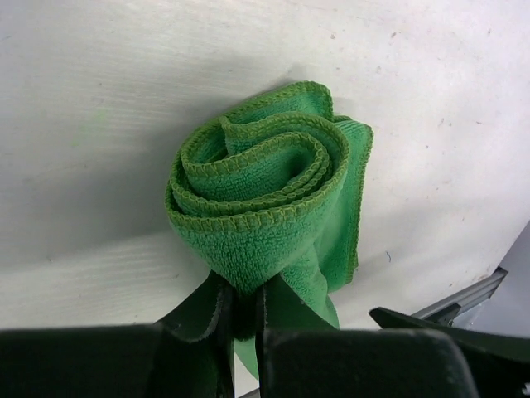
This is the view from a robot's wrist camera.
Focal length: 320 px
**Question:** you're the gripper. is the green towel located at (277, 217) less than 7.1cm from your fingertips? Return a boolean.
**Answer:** true

